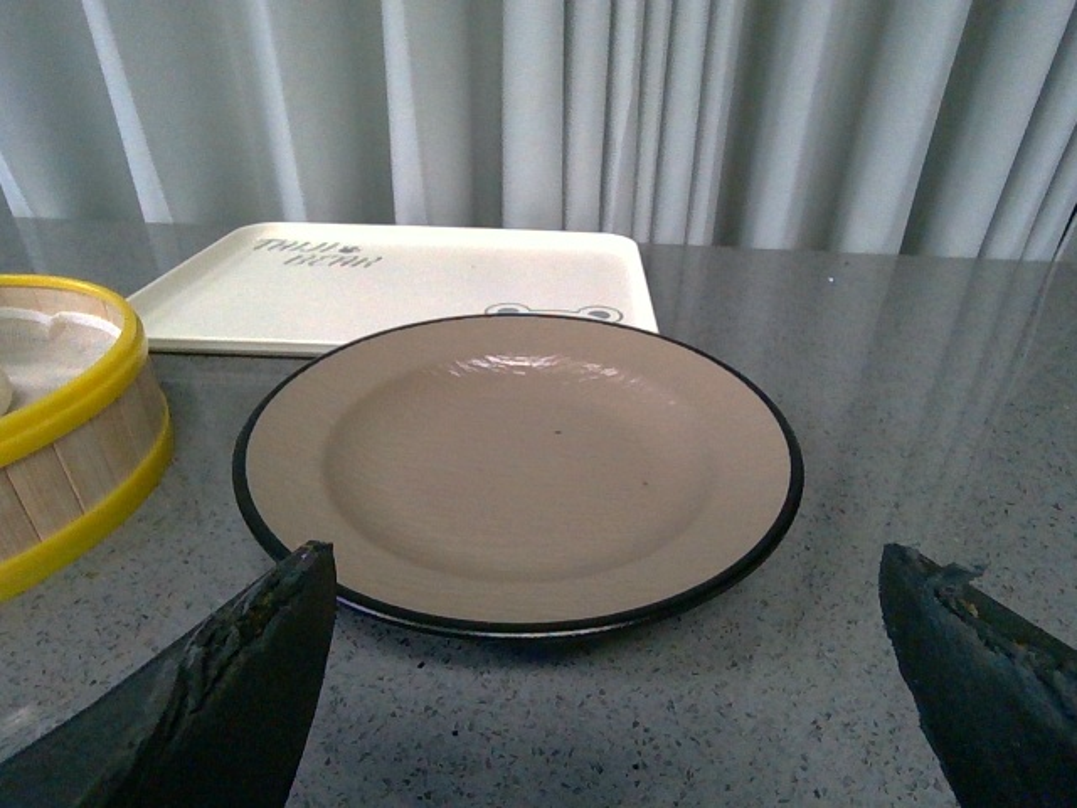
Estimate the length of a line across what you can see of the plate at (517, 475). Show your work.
Actual size ≈ 20.5 cm
Edge pixels: (234, 476), (801, 476)
Apparent size = 801 - 234 = 567 px
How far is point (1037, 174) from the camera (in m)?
0.61
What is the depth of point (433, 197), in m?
0.66
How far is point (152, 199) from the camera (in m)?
0.69
